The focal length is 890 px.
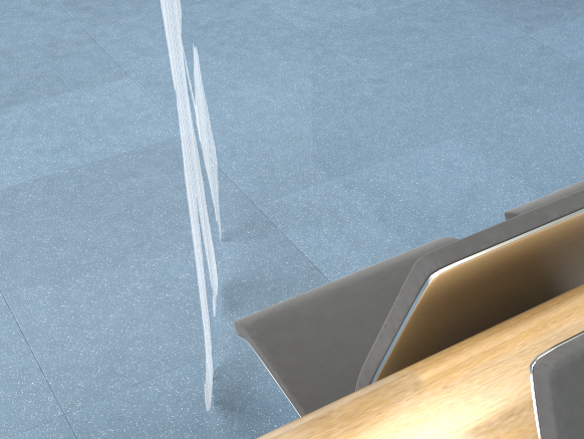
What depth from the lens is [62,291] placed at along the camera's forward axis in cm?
235

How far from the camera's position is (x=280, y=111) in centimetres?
309

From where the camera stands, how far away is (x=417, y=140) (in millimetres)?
2904

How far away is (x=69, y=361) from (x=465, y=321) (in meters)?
1.25

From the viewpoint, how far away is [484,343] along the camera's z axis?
1008 mm

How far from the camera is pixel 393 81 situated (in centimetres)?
325

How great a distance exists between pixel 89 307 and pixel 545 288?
138 cm

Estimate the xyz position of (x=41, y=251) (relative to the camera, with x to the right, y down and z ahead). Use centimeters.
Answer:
(-68, 9, 249)

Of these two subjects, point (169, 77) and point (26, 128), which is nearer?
point (26, 128)

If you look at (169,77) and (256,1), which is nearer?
(169,77)

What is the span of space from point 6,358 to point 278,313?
0.85 meters

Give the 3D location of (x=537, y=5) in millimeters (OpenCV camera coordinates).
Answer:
(1048, -913, 3779)

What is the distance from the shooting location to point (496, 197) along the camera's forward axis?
2621 millimetres

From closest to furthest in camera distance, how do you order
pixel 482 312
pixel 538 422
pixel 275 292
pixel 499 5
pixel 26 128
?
1. pixel 538 422
2. pixel 482 312
3. pixel 275 292
4. pixel 26 128
5. pixel 499 5

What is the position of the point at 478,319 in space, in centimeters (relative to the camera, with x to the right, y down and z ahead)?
(25, 13, 118)

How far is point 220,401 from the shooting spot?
2007 mm

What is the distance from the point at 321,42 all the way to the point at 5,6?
1.39 meters

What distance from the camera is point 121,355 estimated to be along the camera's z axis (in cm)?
214

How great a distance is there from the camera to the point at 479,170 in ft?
9.01

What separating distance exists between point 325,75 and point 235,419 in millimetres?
1671

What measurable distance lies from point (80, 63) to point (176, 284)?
4.63ft

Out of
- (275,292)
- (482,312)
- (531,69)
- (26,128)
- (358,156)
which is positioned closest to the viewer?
(482,312)
